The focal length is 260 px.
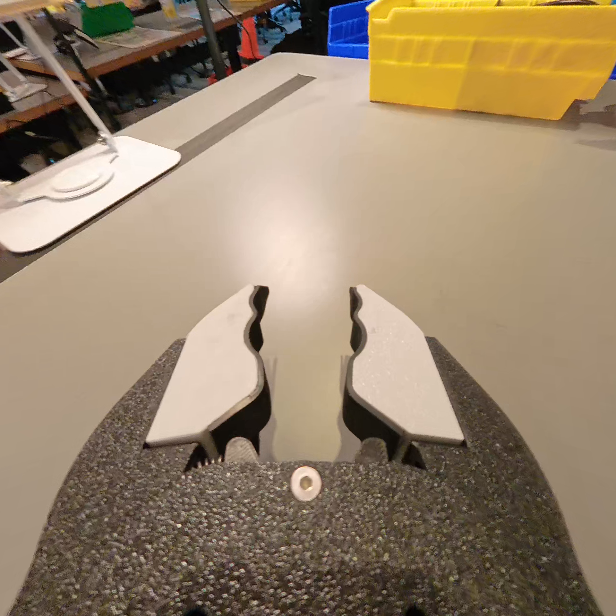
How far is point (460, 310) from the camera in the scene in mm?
199

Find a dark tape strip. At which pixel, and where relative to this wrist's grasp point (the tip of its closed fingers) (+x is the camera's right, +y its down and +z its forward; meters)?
[250, 113], offset (-0.097, -0.317, 0.291)

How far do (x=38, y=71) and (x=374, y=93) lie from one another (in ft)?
5.979

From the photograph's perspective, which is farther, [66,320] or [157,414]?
[66,320]

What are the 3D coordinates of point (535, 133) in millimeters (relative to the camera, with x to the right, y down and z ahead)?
(292, -223, 331)

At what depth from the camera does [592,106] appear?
35.9 cm

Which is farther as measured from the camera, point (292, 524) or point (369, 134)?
point (369, 134)

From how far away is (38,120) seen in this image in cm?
109.3

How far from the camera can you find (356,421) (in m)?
0.073

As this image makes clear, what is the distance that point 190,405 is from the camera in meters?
0.068

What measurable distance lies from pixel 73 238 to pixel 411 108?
491 millimetres

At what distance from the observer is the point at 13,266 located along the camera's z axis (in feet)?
0.867

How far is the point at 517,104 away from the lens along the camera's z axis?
0.346 m

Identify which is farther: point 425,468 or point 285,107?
point 285,107

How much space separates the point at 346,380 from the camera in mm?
75

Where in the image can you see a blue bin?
[346,30]

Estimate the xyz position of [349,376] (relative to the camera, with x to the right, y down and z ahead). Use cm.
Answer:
(1.3, 2.0, 7.8)

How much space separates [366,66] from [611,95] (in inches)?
15.55

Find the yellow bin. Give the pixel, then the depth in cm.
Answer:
[466, 66], 33.7 cm

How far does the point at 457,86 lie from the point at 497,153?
0.427ft

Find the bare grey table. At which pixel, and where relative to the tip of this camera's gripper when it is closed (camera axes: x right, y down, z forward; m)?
(300, 186), offset (-0.009, -0.133, 0.163)
